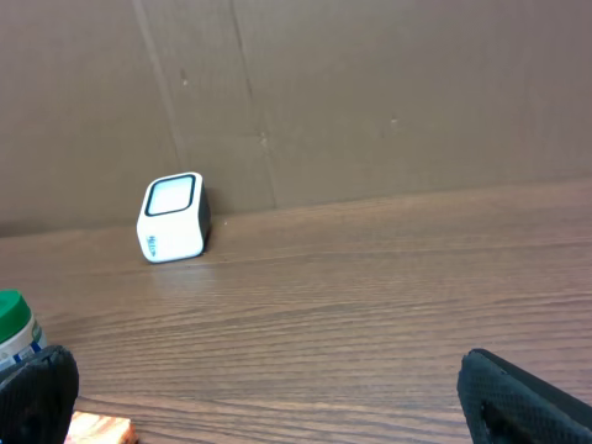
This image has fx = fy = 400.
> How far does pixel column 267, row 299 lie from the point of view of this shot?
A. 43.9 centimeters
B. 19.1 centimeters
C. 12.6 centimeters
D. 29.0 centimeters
A.
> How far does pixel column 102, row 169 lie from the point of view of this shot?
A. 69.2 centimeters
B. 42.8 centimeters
A.
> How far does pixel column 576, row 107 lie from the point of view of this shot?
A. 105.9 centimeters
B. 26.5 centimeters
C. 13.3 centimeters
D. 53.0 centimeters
D.
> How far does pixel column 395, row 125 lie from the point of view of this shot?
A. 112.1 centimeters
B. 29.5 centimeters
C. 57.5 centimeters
C.
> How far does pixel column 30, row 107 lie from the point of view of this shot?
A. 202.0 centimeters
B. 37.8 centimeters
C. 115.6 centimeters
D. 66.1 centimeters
D.
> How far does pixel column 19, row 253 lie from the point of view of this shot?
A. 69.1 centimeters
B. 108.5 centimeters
A.
